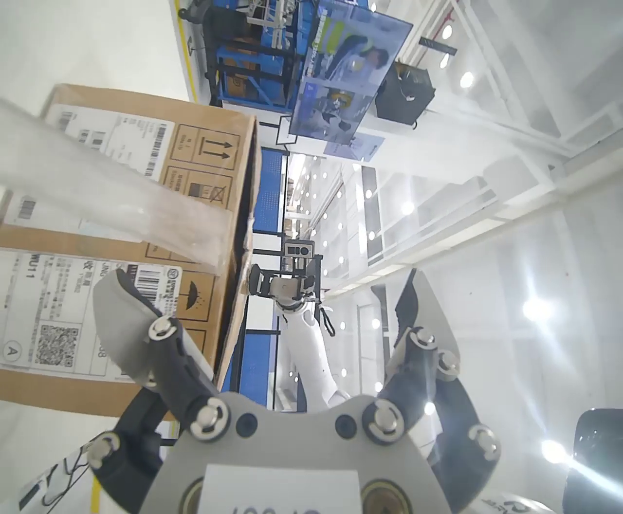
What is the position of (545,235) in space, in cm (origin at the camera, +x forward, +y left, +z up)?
(309.5, -354.3, 36.4)

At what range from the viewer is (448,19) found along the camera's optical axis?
3314 mm

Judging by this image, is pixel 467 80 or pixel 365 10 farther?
pixel 467 80

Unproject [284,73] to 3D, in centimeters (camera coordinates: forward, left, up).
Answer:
(233.3, 13.1, 193.6)

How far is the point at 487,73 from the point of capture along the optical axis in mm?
3121

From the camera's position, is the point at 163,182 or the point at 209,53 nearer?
the point at 163,182

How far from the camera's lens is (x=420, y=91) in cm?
312.0

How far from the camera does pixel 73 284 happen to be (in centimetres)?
14.1

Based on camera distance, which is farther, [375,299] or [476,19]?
[375,299]

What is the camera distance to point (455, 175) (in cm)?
397.8

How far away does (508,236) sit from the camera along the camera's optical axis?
3.562 m

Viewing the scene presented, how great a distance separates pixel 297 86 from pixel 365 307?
4.674 meters

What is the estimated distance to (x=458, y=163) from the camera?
3844mm

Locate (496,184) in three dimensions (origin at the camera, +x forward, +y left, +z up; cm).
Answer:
(332.6, -297.0, 114.3)

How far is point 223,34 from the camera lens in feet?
6.601

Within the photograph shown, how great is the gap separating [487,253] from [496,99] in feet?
7.793

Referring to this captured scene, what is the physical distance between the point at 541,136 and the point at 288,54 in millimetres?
3479

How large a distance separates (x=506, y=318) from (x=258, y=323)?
3.832 meters

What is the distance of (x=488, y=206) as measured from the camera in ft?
11.523

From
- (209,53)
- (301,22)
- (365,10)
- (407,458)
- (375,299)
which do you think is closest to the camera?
(407,458)

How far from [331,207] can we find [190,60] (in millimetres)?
4426

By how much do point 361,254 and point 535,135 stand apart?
3.483m

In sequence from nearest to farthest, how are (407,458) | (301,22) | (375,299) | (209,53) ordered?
(407,458), (209,53), (301,22), (375,299)
